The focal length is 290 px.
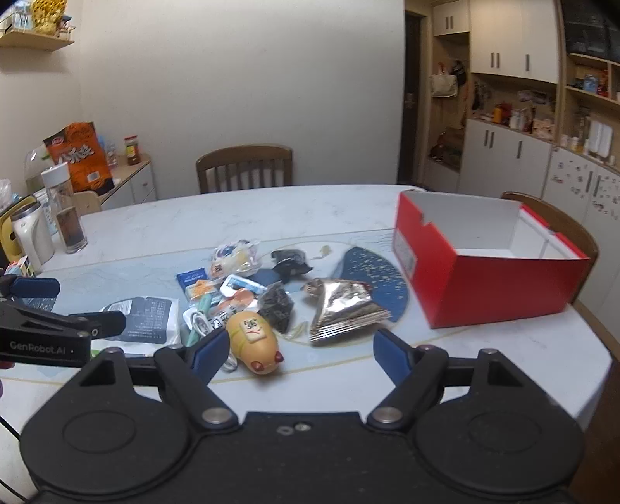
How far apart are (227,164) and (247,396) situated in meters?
1.168

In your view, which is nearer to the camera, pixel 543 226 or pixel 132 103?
pixel 543 226

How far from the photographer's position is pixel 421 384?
71mm

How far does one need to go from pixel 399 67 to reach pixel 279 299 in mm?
1457

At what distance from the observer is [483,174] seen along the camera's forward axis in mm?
2123

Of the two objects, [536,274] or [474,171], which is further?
[474,171]

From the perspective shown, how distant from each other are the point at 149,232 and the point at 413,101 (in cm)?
323.3

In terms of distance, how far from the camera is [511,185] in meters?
1.817

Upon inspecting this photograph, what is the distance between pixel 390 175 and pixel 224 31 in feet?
3.789

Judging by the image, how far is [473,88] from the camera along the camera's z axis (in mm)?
1984

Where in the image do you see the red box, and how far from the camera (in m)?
(485, 278), 0.290 m

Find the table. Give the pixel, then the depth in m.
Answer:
[272,209], 0.659 m

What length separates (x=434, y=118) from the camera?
2716 mm

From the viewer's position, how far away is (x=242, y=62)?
1.050 metres

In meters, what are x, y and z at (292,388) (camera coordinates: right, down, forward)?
(-0.012, 0.124, 0.272)

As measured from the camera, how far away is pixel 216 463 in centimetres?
4.0

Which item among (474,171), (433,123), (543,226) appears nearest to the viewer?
(543,226)

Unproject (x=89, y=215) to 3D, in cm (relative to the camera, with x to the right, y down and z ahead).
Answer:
(-64.6, -15.0, 68.3)

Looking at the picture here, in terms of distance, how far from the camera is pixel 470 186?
232.6 cm
